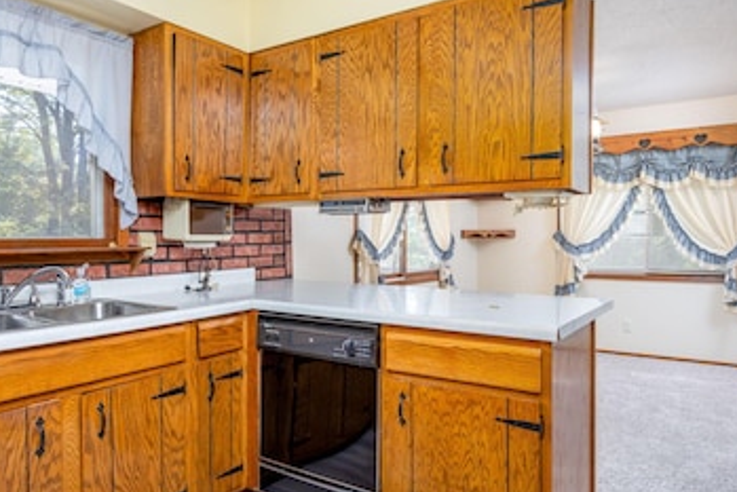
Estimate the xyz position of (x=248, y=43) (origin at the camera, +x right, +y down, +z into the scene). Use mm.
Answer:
(-638, -1069, 2977)

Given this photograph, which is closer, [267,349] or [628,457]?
[267,349]

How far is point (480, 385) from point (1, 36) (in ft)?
7.27

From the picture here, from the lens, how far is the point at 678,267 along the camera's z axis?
5249mm

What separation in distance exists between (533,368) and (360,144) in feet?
4.21

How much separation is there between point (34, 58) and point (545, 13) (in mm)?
2020

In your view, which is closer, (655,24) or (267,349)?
(267,349)

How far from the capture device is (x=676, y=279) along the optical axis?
5156mm

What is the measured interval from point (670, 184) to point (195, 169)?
427 cm

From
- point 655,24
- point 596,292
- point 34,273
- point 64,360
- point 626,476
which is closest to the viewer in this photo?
point 64,360

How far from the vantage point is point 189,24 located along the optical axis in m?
2.67

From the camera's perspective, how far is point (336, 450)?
7.30ft

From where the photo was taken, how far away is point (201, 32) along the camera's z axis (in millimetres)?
2733

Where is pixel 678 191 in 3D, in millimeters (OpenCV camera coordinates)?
(2752, -489, 5083)

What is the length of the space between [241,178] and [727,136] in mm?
4169

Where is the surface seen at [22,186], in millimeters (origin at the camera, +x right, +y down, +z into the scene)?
(-1451, -248, 2353)

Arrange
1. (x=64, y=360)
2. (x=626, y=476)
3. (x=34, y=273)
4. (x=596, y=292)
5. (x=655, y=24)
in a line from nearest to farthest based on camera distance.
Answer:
1. (x=64, y=360)
2. (x=34, y=273)
3. (x=626, y=476)
4. (x=655, y=24)
5. (x=596, y=292)

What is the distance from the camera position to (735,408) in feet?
12.6

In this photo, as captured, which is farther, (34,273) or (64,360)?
(34,273)

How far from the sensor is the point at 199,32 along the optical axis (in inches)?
107

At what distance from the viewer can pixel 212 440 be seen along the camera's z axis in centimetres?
232

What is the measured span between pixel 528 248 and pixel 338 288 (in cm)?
357

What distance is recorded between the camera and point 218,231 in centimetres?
288
